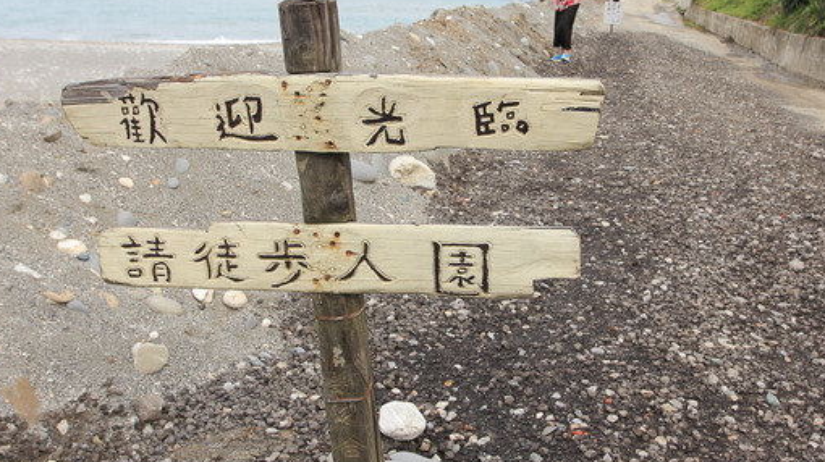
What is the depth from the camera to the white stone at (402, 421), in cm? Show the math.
Edges: (378, 421), (426, 421)
Physical span parallel to the image plane ≈ 24.3 cm
Span in the image = 426 − 378 = 48 px
Focal length ≈ 620 px
Depth = focal length × physical span ÷ span in the image = 620 × 24.3 ÷ 48 = 313.9 cm
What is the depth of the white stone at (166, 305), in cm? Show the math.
Edges: (146, 300), (182, 309)
Physical span parallel to the image plane ≈ 22.4 cm
Span in the image = √((182 − 146)² + (309 − 300)²) = 37 px
Depth = focal length × physical span ÷ span in the image = 620 × 22.4 ÷ 37 = 375.4 cm
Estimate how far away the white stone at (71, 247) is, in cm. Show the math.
Edges: (57, 241), (86, 253)
Physical span parallel to the image plane ≈ 18.8 cm
Span in the image = √((86 − 57)² + (253 − 241)²) = 31 px
Depth = focal length × physical span ÷ span in the image = 620 × 18.8 ÷ 31 = 376.0 cm
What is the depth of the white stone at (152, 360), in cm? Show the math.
Edges: (132, 358), (169, 358)
Physical span parallel to the image plane ≈ 19.8 cm
Span in the image = 169 − 132 = 37 px
Depth = focal length × physical span ÷ span in the image = 620 × 19.8 ÷ 37 = 331.8 cm
